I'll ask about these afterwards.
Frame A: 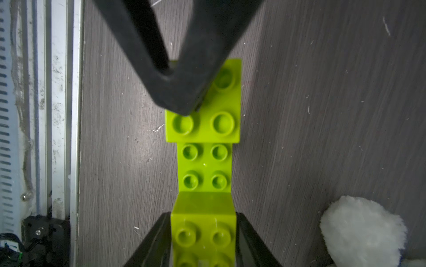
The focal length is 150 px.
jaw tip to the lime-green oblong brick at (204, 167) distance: 3.4 cm
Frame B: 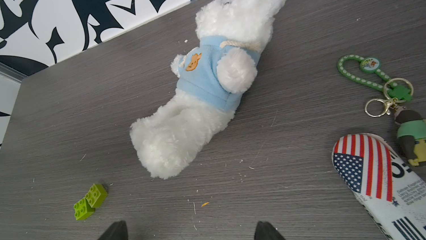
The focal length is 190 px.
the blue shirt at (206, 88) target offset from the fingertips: Right: 1.4 cm, then up: 0.6 cm, then forward: 19.9 cm
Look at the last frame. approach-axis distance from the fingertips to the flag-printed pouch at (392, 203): 8.0 cm
